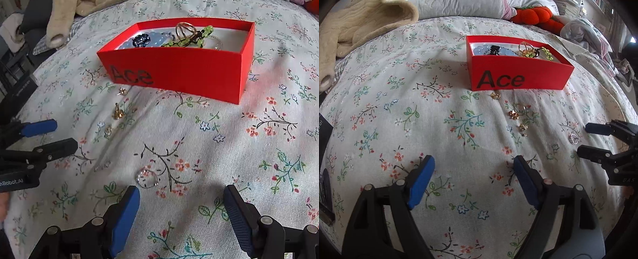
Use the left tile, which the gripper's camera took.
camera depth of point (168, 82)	7 in
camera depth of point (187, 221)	4 in
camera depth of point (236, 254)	3 in
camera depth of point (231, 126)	5 in
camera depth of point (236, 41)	6 in
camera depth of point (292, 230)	2 in
